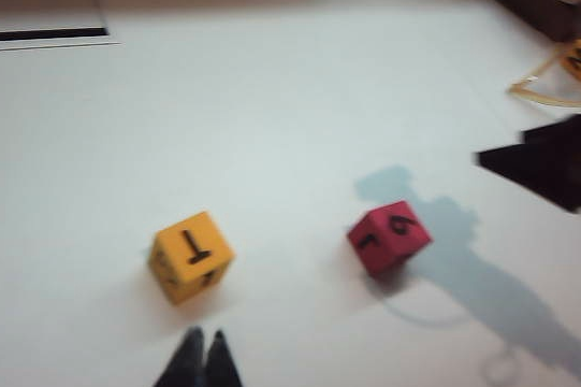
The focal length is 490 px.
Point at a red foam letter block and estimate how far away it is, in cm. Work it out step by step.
Position in the image: (390, 233)
Edges: (358, 255), (415, 217)
Apparent size = sqrt((415 - 358)^2 + (255 - 217)^2) = 69 px
Actual size ≈ 6.9 cm
Depth = focal length * actual size / apparent size = 490 * 6.9 / 69 = 49.0 cm
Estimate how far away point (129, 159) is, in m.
0.502
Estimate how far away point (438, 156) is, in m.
0.640
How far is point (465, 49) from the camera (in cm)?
82.4
